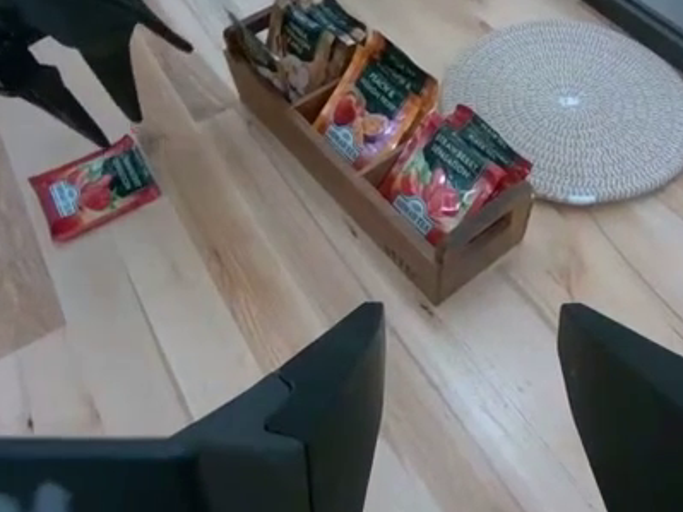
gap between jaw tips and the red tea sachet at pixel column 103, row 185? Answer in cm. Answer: 37.4 cm
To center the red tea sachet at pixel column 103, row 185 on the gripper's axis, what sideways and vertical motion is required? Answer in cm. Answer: Left by 23.7 cm, then down by 5.6 cm
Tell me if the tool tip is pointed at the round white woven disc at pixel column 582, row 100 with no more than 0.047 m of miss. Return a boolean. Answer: False
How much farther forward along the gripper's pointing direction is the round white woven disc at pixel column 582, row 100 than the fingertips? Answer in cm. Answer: 34.5 cm
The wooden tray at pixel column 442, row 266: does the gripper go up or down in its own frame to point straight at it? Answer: Down
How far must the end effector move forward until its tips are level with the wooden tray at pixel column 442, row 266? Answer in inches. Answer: 7.4 in
